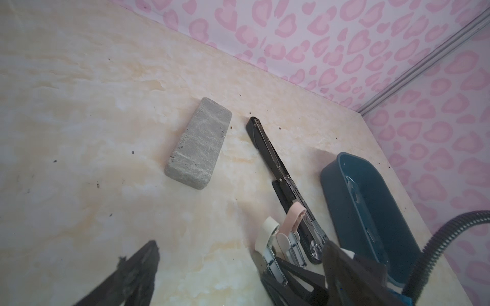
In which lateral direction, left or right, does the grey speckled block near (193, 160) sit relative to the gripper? left
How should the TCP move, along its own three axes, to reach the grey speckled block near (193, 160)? left 6.5 cm; down 3.5 cm; forward 16.2 cm
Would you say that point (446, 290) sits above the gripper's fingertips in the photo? no
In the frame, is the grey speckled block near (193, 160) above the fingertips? yes
